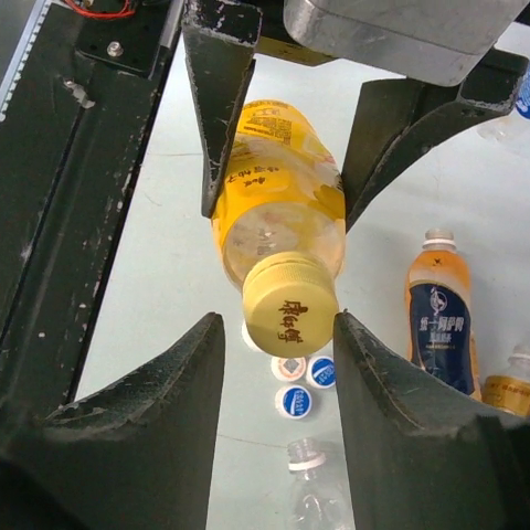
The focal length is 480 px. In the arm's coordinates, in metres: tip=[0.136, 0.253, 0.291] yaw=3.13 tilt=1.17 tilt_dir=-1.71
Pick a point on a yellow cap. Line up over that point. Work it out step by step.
Yellow cap: pixel (289, 297)
Spot straight below the gripper: (276, 322)
Gap right in the picture ≈ 0.002 m
Gap up in the picture ≈ 0.006 m
Picture right, in the arm's axes = (cos(yaw), sin(yaw)) = (cos(3.13), sin(3.13)) = (-1.000, 0.012)
Picture up, in the arm's axes = (-sin(yaw), cos(yaw)) = (-0.012, -1.000)
Move = gap right × picture right + gap up × picture up = 0.002 × (-1.000, 0.012) + 0.006 × (-0.012, -1.000) = (-0.002, -0.006) m
Target = tip + move = (0.136, 0.253) + (-0.002, -0.006) = (0.134, 0.247) m
Length of the move = √((-0.002)² + (-0.006)²) = 0.006 m
Lined up to begin with (within 0.02 m)? 0.006 < 0.02, so yes
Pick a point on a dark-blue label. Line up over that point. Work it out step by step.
Dark-blue label: pixel (438, 314)
Spot straight below the gripper: (276, 322)
Gap right in the picture ≈ 0.214 m
Gap up in the picture ≈ 0.046 m
Picture right, in the arm's axes = (cos(yaw), sin(yaw)) = (cos(3.13), sin(3.13)) = (-1.000, 0.012)
Picture up, in the arm's axes = (-sin(yaw), cos(yaw)) = (-0.012, -1.000)
Move = gap right × picture right + gap up × picture up = 0.214 × (-1.000, 0.012) + 0.046 × (-0.012, -1.000) = (-0.215, -0.043) m
Target = tip + move = (0.136, 0.253) + (-0.215, -0.043) = (-0.079, 0.210) m
Length of the move = √((-0.215)² + (-0.043)²) = 0.219 m
Lined up to begin with (within 0.02 m)? 0.219 ≥ 0.02, so no
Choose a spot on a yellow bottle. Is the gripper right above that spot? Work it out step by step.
Yellow bottle: pixel (279, 214)
Spot straight below the gripper: (276, 322)
Gap right in the picture ≈ 0.007 m
Gap up in the picture ≈ 0.043 m
Picture right, in the arm's axes = (cos(yaw), sin(yaw)) = (cos(3.13), sin(3.13)) = (-1.000, 0.012)
Picture up, in the arm's axes = (-sin(yaw), cos(yaw)) = (-0.012, -1.000)
Move = gap right × picture right + gap up × picture up = 0.007 × (-1.000, 0.012) + 0.043 × (-0.012, -1.000) = (-0.008, -0.043) m
Target = tip + move = (0.136, 0.253) + (-0.008, -0.043) = (0.128, 0.210) m
Length of the move = √((-0.008)² + (-0.043)²) = 0.044 m
Lined up (within 0.02 m)? 0.044 ≥ 0.02, so no
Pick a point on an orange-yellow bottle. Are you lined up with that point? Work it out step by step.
Orange-yellow bottle: pixel (438, 273)
Spot straight below the gripper: (276, 322)
Gap right in the picture ≈ 0.217 m
Gap up in the picture ≈ 0.085 m
Picture right, in the arm's axes = (cos(yaw), sin(yaw)) = (cos(3.13), sin(3.13)) = (-1.000, 0.012)
Picture up, in the arm's axes = (-sin(yaw), cos(yaw)) = (-0.012, -1.000)
Move = gap right × picture right + gap up × picture up = 0.217 × (-1.000, 0.012) + 0.085 × (-0.012, -1.000) = (-0.218, -0.082) m
Target = tip + move = (0.136, 0.253) + (-0.218, -0.082) = (-0.082, 0.171) m
Length of the move = √((-0.218)² + (-0.082)²) = 0.233 m
Lined up (within 0.02 m)? 0.233 ≥ 0.02, so no
